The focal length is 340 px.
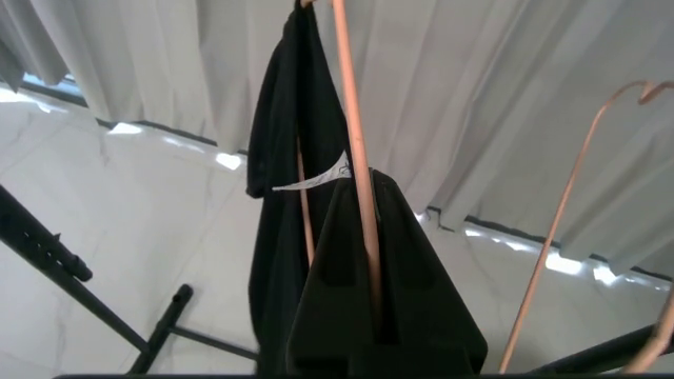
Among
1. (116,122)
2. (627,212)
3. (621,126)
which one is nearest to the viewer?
(621,126)

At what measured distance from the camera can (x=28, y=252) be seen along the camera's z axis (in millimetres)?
493

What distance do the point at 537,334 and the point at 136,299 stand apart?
51.02 inches

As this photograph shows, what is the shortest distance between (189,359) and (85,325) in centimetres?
31.2

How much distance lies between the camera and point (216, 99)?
1.211m

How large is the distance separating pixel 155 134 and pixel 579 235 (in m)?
1.708

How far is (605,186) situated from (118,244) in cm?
160.7

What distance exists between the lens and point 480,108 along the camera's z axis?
100.3 centimetres

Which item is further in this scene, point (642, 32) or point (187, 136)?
point (187, 136)

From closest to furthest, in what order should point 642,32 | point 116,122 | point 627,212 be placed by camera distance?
point 642,32 → point 627,212 → point 116,122

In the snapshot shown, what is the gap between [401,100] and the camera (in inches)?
42.85

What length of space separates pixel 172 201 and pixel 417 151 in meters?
0.909

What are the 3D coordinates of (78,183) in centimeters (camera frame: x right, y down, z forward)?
(-94.2, -1.8, 124.2)

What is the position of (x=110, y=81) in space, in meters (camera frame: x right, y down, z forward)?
(-0.843, -0.403, 1.270)

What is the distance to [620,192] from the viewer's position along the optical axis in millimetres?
1081

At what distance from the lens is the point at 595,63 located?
0.828 m

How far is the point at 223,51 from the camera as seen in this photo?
1081 millimetres

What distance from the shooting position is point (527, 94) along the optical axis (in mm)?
904

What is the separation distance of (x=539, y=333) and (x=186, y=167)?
55.70 inches

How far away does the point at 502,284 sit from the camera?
122.3 centimetres

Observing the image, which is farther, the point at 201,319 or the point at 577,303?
the point at 577,303

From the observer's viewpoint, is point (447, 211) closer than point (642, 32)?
No

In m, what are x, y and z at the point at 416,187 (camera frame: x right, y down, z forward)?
(0.304, -0.003, 1.268)
